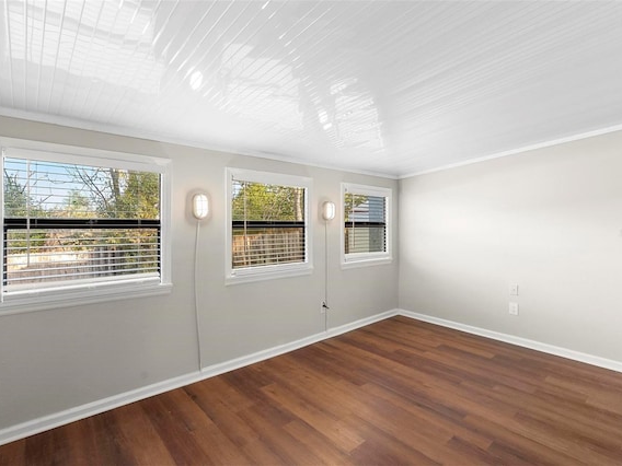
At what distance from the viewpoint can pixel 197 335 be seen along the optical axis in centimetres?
302

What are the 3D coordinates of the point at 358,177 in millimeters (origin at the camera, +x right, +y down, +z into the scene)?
(678, -790, 4509)

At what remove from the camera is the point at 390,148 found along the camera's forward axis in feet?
11.2

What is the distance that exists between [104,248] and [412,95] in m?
2.63

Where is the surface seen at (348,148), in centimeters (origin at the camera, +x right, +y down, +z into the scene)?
(40, -91, 339)

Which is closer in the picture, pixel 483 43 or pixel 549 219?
pixel 483 43

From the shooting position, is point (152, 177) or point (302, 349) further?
point (302, 349)

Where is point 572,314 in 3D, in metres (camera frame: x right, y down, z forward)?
(2.73, 0.85, 3.32)

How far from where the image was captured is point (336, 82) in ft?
6.27

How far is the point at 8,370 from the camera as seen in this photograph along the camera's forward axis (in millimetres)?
2172

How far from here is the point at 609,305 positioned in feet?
10.1

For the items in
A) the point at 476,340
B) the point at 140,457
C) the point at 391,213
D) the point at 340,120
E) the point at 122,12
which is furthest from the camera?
the point at 391,213

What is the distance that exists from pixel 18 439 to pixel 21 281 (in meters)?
1.07

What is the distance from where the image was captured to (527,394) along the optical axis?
2.67 meters

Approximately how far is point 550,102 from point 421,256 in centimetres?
273

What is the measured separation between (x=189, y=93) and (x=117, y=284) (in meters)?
1.65

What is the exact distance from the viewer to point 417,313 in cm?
481

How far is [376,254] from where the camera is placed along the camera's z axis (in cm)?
479

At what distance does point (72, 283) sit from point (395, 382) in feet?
9.34

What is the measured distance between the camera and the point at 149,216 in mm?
2792

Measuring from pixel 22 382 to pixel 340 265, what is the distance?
3224 millimetres

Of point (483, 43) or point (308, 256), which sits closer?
point (483, 43)

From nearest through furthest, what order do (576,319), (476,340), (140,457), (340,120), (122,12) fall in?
(122,12), (140,457), (340,120), (576,319), (476,340)
